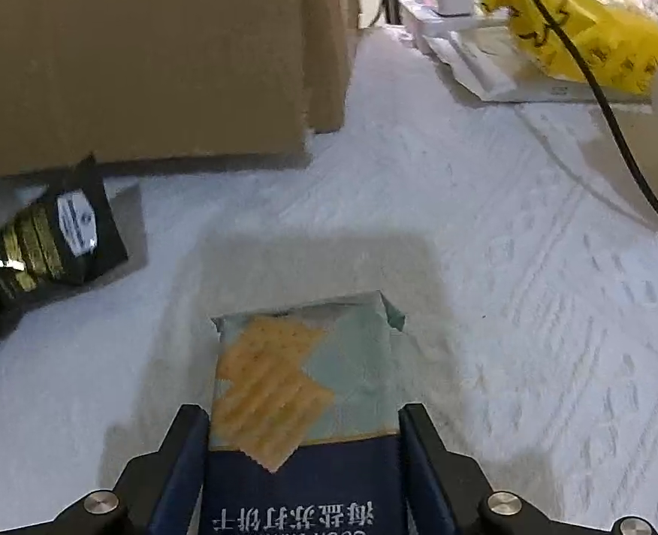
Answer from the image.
Prompt: How distant is the surface at 401,249 from the surface at 261,380 in millimeters? Just the number.
Response: 79

Prompt: If you measured from the camera, would the surface at 473,201 or the surface at 261,380 be closer?
Response: surface at 261,380

Prompt: Is the distance from the camera to the surface at 342,131 smaller than the distance from the camera to the surface at 401,249? Yes or no?
Response: No

Prompt: The surface at 74,159 and the surface at 22,341: which is further from the camera?
Response: surface at 74,159

Prompt: I need the actual distance from the surface at 473,201 to the surface at 74,159, not the on-screen one. (Unit: millimeters) Just the number.
Response: 192

Prompt: Estimate the distance from the camera to the surface at 303,229. (Unit: millimeters) Just the number.
Response: 184

Prompt: Give an estimate of the distance between the surface at 342,131 and the surface at 303,229. (Unit: millimeters) Just the number.
Response: 75

